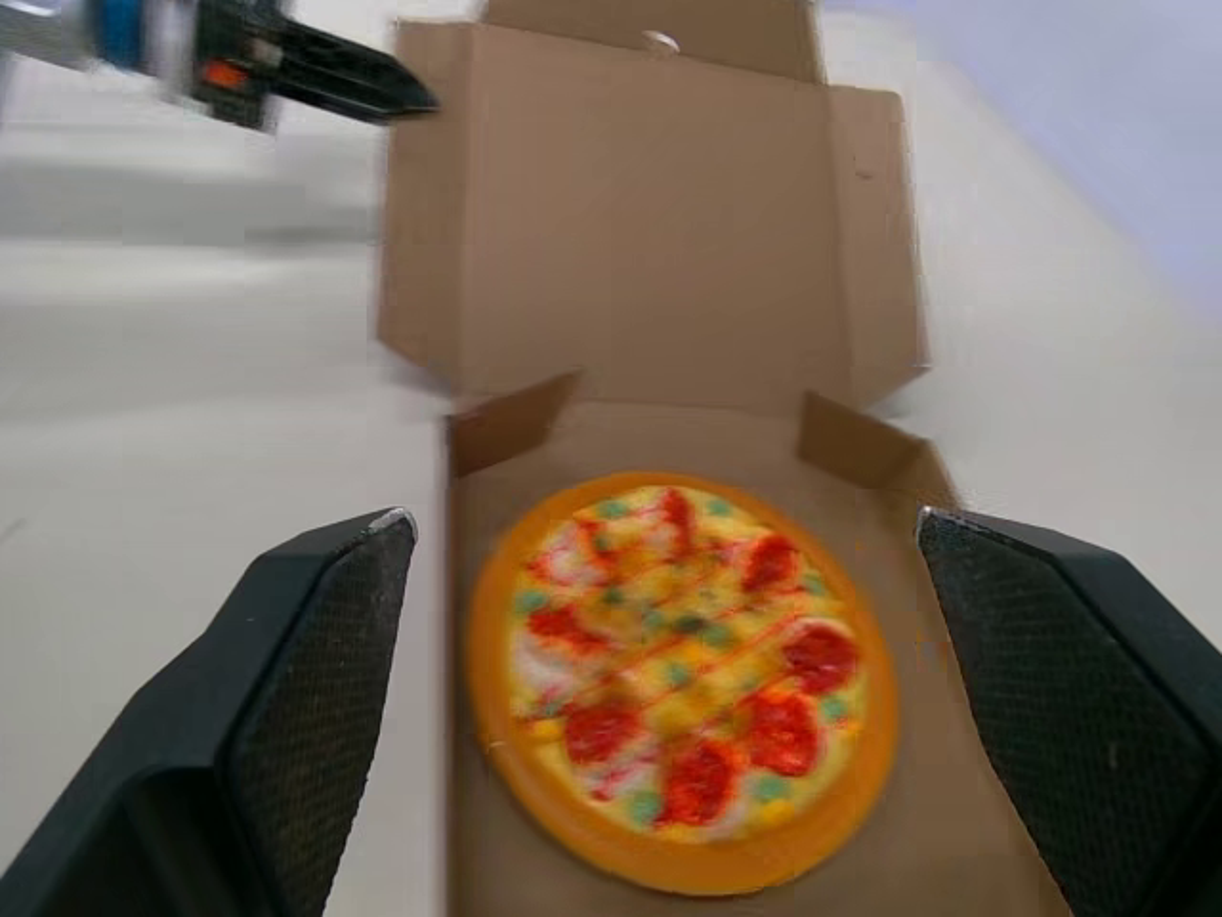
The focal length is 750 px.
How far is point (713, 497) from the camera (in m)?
0.330
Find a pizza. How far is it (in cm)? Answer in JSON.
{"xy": [690, 673], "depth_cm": 27.7}
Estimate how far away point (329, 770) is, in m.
0.072
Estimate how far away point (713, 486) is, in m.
0.337
